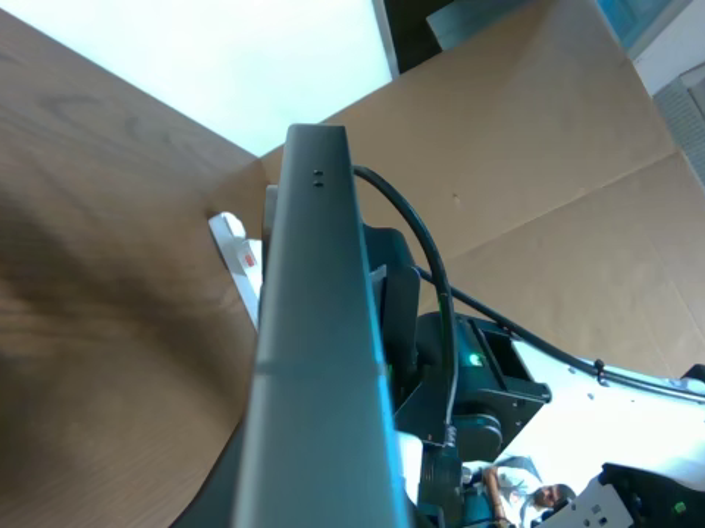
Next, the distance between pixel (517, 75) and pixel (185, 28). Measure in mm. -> Looks like 675 millimetres.
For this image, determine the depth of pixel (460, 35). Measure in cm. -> The depth is 102.7 centimetres.
